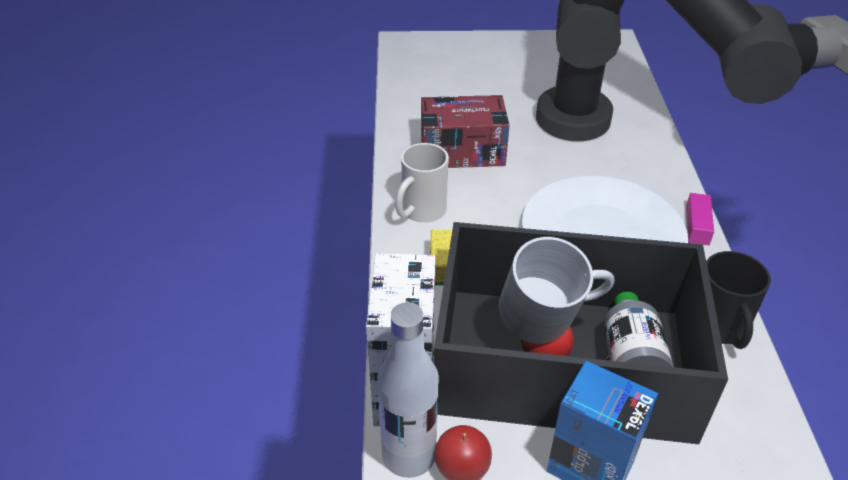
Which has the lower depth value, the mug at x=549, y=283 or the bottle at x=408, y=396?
the bottle
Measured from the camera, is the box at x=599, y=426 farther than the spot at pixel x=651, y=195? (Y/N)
N
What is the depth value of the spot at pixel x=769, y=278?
93.8 centimetres
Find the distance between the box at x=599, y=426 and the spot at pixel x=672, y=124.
73.1 centimetres
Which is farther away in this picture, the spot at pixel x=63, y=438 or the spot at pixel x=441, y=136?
the spot at pixel x=63, y=438
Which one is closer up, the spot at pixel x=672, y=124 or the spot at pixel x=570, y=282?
the spot at pixel x=570, y=282
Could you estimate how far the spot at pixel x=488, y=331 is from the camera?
98.6 centimetres
